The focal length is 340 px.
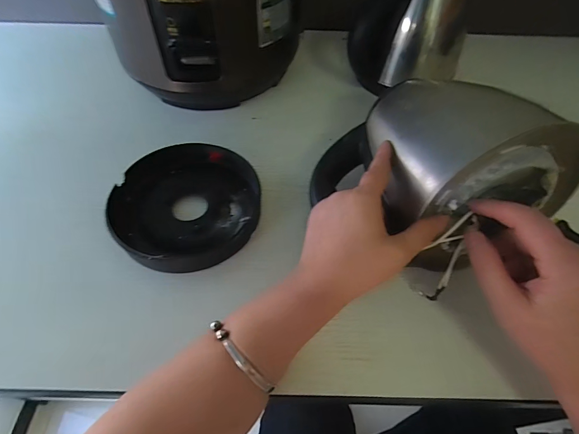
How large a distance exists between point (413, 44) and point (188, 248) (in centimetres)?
39.9

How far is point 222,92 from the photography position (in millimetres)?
477

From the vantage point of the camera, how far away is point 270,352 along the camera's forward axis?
0.772 ft

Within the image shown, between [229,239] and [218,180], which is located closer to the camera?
[229,239]

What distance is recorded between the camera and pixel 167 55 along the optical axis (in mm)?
398

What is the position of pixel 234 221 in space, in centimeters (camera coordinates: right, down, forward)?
(-5.8, 0.5, 35.9)

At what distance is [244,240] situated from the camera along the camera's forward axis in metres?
0.347

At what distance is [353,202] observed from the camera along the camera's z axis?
0.246 m

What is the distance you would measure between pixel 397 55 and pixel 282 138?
8.17 inches

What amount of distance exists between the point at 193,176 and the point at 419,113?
0.245 meters

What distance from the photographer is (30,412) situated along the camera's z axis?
897 millimetres

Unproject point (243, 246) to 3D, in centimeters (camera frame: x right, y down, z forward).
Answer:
(-4.7, 3.0, 34.6)

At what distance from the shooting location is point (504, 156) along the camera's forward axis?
0.244 metres

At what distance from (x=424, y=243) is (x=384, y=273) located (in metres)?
0.038

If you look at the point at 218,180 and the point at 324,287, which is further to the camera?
the point at 218,180

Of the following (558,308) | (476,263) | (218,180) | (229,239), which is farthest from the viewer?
(218,180)

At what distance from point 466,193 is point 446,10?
1.014 feet

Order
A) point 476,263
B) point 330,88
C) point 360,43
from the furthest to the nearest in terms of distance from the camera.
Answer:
point 330,88
point 360,43
point 476,263

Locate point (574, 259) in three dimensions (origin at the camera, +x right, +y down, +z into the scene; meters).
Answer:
(0.170, 0.025, 0.204)

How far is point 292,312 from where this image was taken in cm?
23.7

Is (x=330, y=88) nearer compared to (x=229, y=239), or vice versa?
(x=229, y=239)

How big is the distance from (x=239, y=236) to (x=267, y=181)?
82 mm

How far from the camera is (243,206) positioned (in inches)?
14.67
